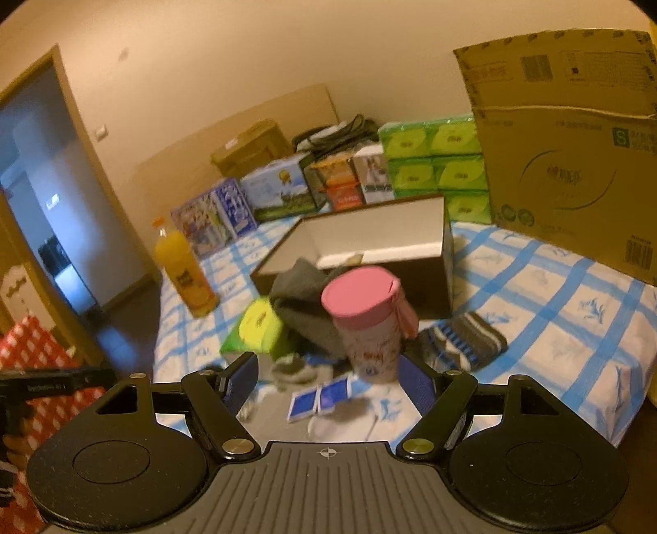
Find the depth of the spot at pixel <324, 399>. Approximately 0.363 metres.
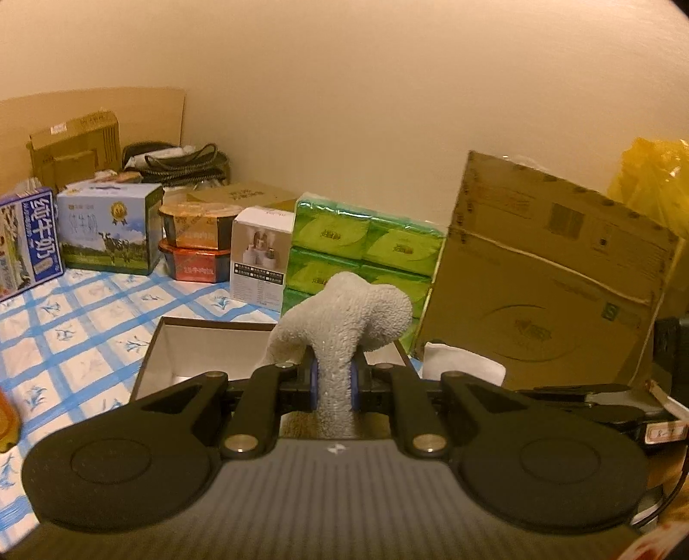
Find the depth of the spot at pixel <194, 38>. Approximately 1.301 metres.
